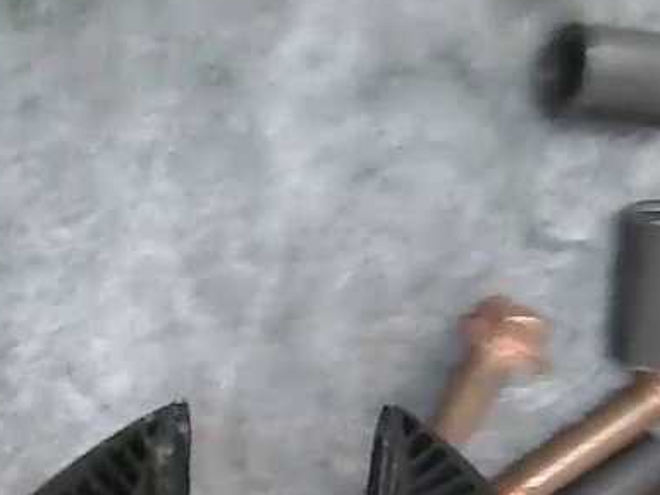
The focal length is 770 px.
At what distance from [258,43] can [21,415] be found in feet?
0.28

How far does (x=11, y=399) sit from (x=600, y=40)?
0.14m

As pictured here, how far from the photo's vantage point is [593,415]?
0.633 ft

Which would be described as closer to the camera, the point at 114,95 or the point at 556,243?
the point at 114,95

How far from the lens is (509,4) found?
166 mm

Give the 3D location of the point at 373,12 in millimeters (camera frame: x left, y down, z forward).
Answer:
(-8, -45, 156)

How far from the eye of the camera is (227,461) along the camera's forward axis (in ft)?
0.55

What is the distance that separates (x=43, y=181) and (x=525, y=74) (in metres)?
0.10

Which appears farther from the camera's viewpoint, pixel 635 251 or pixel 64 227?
pixel 635 251

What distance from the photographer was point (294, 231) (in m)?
0.16

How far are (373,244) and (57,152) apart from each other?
68 mm

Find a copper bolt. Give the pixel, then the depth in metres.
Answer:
[483,365], 0.175 metres

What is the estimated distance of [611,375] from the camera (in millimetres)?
197

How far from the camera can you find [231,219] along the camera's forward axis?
156mm

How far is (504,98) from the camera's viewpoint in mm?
171

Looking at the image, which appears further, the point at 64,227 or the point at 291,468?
the point at 291,468

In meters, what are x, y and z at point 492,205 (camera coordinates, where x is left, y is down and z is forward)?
(-0.036, -0.009, 0.177)

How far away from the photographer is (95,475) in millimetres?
108
